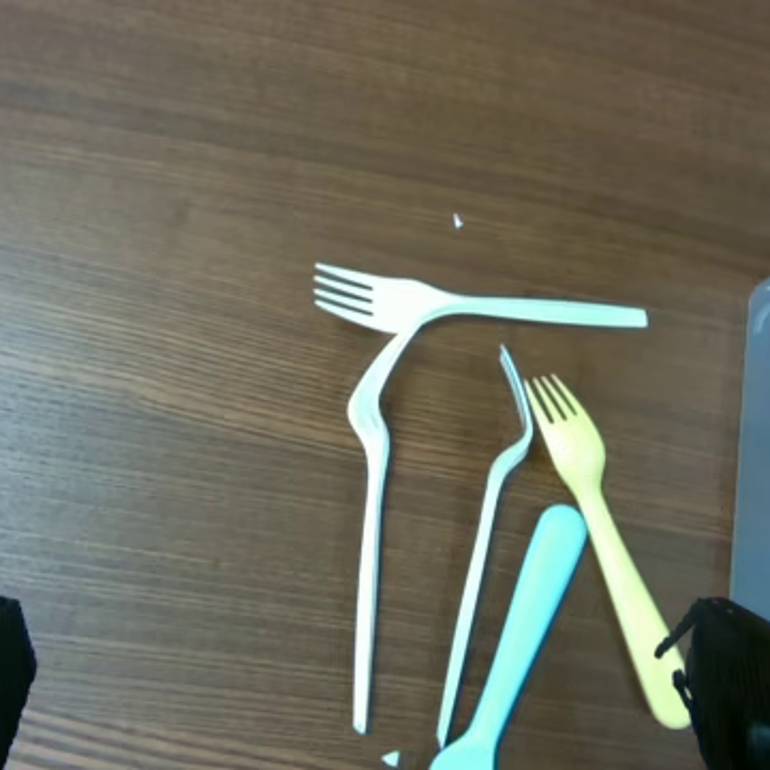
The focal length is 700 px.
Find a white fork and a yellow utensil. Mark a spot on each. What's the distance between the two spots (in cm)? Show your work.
White fork: pixel (383, 302), depth ≈ 32.5 cm
Yellow utensil: pixel (572, 439), depth ≈ 31.5 cm
Offset across the image ≈ 10.6 cm
Depth offset = 32.5 - 31.5 = 1.0 cm
Total distance = √(offset across the image² + depth offset²) = √(10.6² + 1.0²) = 10.6 cm
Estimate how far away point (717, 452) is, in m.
0.330
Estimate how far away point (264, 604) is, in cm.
28.3
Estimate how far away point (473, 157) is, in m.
0.355
